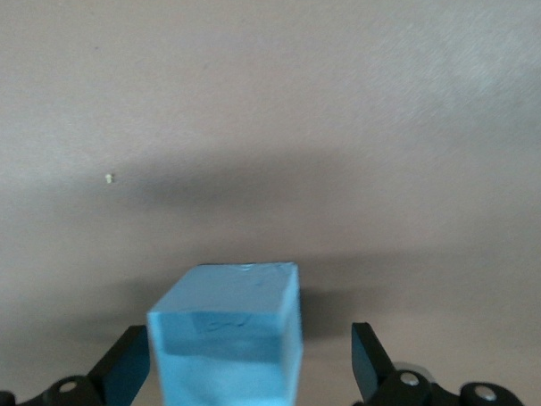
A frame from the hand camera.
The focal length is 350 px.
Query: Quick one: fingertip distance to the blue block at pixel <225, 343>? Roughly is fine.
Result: 3 cm
